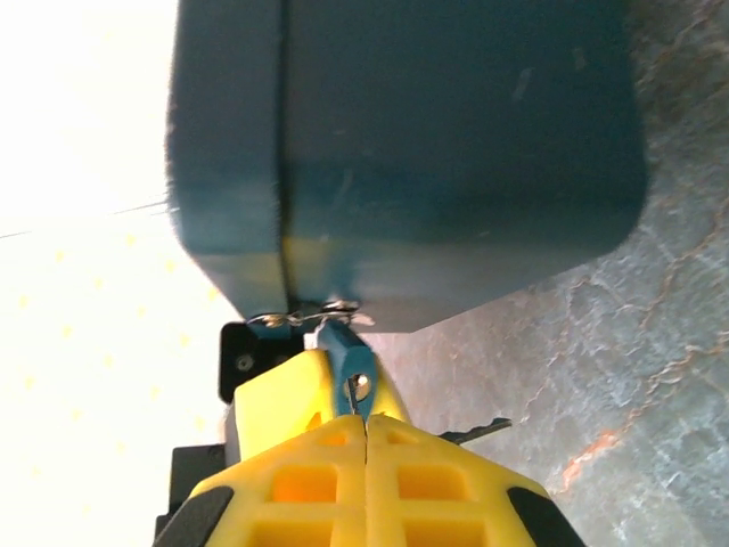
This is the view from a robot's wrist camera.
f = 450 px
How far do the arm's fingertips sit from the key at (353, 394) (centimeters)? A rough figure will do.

3

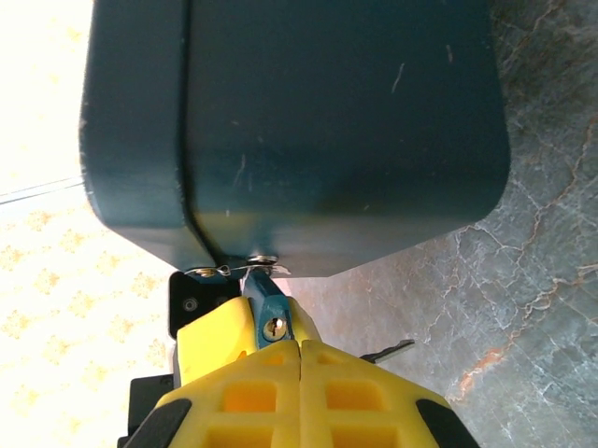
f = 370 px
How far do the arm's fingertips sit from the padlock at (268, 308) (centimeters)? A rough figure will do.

3

